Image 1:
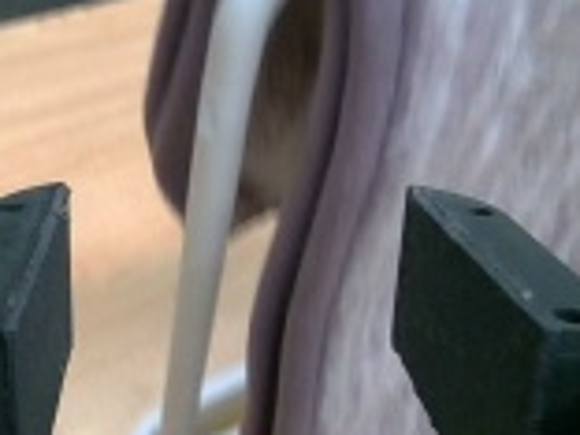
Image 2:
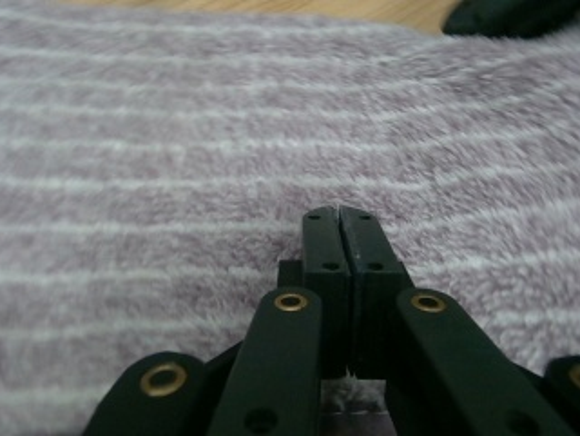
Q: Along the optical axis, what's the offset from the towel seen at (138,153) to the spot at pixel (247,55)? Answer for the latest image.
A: 2.7cm
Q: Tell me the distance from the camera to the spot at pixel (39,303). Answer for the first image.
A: 7.9cm
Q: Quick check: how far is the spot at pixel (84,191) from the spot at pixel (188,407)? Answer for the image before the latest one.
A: 18.8cm
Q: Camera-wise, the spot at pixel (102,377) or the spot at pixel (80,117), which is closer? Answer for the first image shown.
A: the spot at pixel (102,377)
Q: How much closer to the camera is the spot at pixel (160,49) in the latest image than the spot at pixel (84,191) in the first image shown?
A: 17.7cm
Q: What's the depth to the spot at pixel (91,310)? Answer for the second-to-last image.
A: 29.3cm
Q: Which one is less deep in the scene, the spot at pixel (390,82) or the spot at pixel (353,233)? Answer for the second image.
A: the spot at pixel (353,233)
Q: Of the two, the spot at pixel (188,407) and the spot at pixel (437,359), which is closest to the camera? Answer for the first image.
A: the spot at pixel (437,359)
